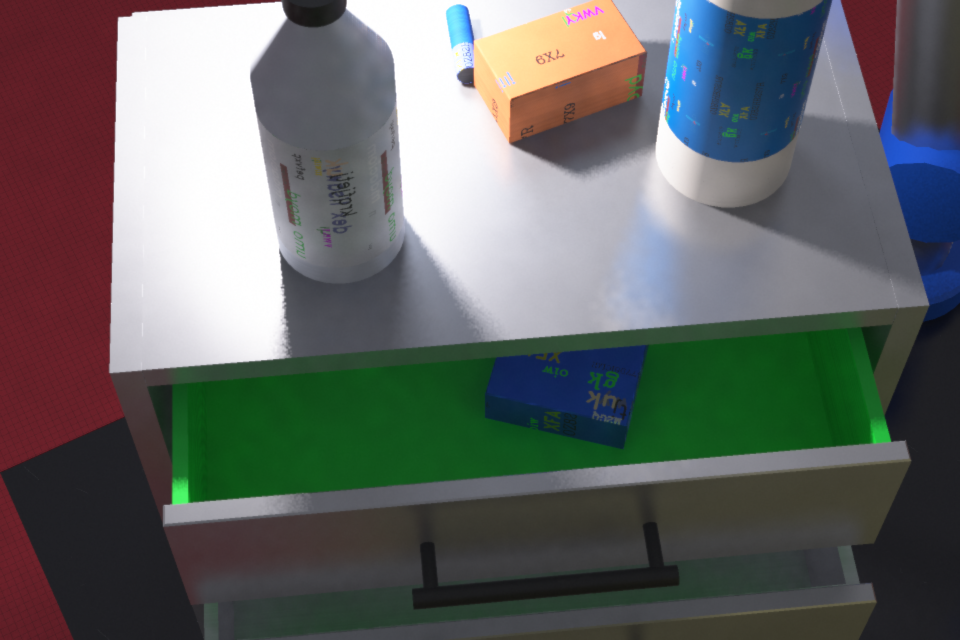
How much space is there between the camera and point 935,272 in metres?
1.460

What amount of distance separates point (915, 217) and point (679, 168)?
20.01 inches

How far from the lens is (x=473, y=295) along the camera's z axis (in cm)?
89.6

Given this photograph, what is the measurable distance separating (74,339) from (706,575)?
4.891ft

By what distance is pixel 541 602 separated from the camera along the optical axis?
1.053 m

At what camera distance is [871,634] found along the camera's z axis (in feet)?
4.316

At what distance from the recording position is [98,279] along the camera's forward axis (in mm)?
2421

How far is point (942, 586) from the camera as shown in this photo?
1338 millimetres

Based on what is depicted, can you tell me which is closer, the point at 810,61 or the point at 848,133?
the point at 810,61

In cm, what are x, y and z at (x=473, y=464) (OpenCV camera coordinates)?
(-0.4, 8.3, 97.2)

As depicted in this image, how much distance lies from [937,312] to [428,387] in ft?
2.075

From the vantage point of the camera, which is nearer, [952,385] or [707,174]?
[707,174]

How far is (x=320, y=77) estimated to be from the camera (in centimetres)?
77.8

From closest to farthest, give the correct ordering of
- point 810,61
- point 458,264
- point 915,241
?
1. point 810,61
2. point 458,264
3. point 915,241

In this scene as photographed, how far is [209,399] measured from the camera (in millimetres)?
995

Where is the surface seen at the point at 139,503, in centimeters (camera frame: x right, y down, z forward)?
(-27.9, 15.0, 137.7)

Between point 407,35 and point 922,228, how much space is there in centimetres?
56.0
